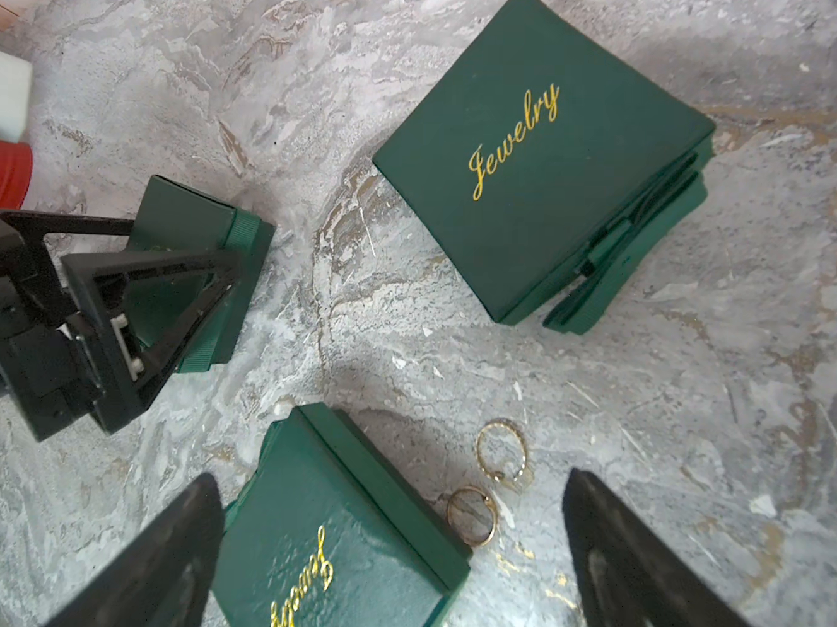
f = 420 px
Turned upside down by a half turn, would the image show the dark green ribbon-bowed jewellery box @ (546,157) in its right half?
No.
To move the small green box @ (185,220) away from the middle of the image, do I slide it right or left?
Left.
